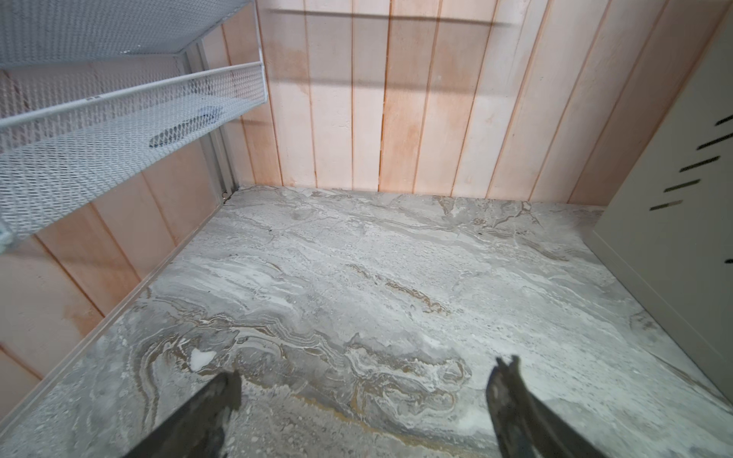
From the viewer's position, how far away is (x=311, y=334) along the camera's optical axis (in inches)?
9.42

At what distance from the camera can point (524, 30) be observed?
0.35m

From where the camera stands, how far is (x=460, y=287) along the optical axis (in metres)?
0.29

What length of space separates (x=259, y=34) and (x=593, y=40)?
0.47m

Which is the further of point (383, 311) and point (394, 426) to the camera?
point (383, 311)

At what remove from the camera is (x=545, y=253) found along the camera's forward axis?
33.2 cm

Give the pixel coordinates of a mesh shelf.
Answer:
[118, 118]

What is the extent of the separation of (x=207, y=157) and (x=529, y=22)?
0.52m

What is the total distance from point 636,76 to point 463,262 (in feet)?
1.20

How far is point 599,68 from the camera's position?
14.42 inches

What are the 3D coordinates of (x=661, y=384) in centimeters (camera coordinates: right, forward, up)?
(24.7, 20.9, -11.3)

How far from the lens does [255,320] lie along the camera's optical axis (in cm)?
24.9

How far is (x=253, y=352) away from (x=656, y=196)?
0.42 m

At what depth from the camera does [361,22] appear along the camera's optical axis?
1.190 ft

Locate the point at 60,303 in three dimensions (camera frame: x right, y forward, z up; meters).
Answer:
(-0.295, 0.253, -0.062)

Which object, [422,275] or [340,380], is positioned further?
[422,275]

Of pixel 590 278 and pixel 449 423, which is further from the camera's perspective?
pixel 590 278

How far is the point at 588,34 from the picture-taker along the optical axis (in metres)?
0.35
